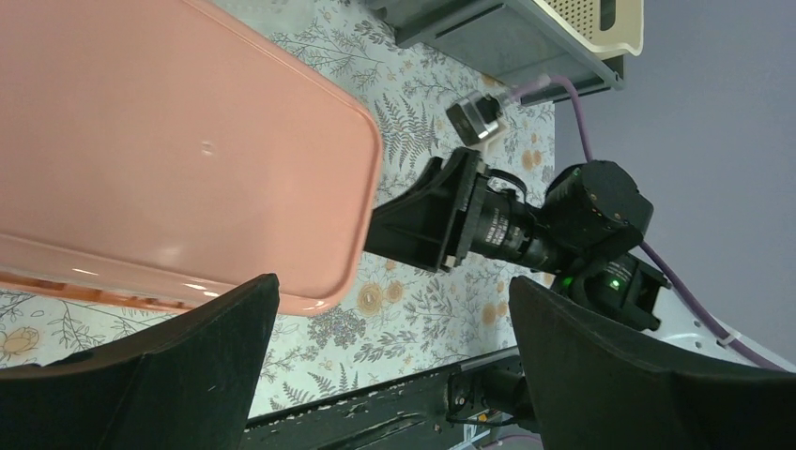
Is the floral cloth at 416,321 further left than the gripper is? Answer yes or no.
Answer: No
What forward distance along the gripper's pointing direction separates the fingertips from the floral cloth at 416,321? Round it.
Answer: 18 centimeters
